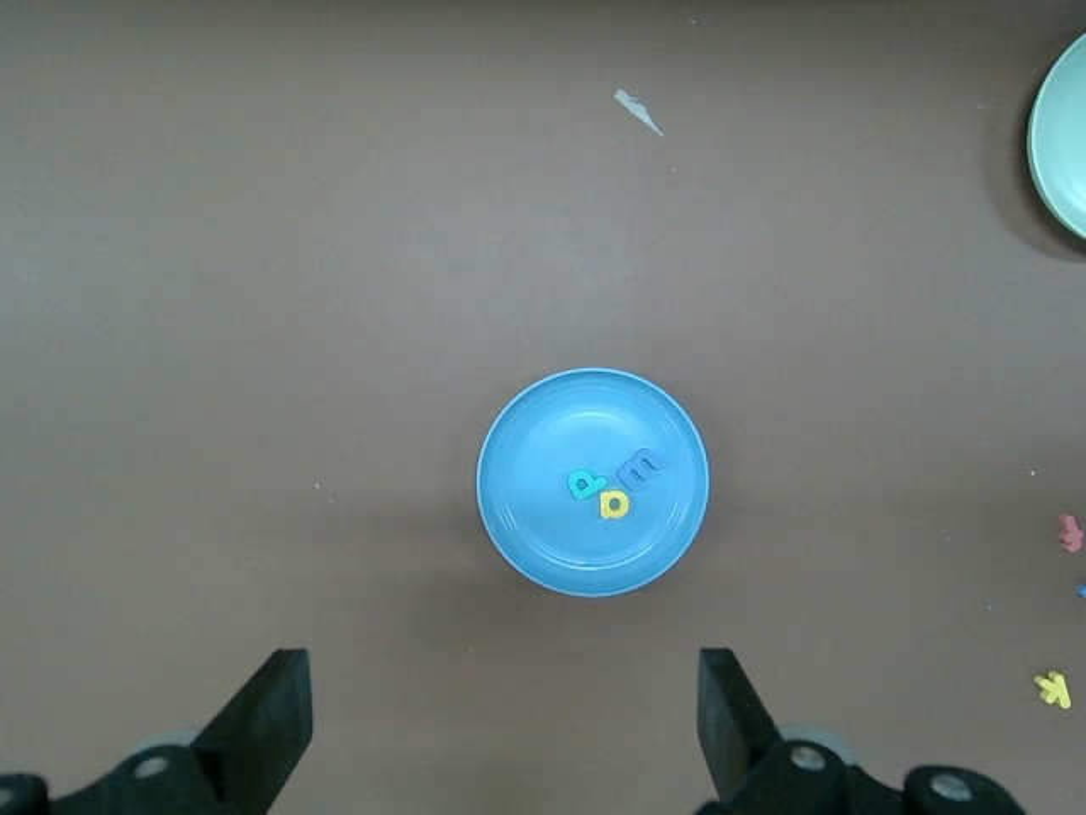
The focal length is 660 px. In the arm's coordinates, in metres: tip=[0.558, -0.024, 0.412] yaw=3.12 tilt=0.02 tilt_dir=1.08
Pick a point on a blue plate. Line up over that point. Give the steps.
Blue plate: at (594, 466)
Spot straight below the gripper: (540, 437)
Offset right in the image: about 0.047 m
Offset up in the image: about -0.026 m
Image right, in the arm's axes = (cos(yaw), sin(yaw)) = (cos(3.12), sin(3.12)) = (-1.000, 0.022)
Image up, in the arm's axes = (-sin(yaw), cos(yaw)) = (-0.022, -1.000)
Move = offset right * image right + offset up * image up = 0.047 * (-1.000, 0.022) + (-0.026) * (-0.022, -1.000) = (-0.046, 0.027) m
New position = tip + move = (0.558, -0.024) + (-0.046, 0.027) = (0.512, 0.003) m
Length of the move = sqrt((-0.046)^2 + 0.027^2) = 0.053 m
Lined up already (within 0.02 m)? 0.053 >= 0.02, so no
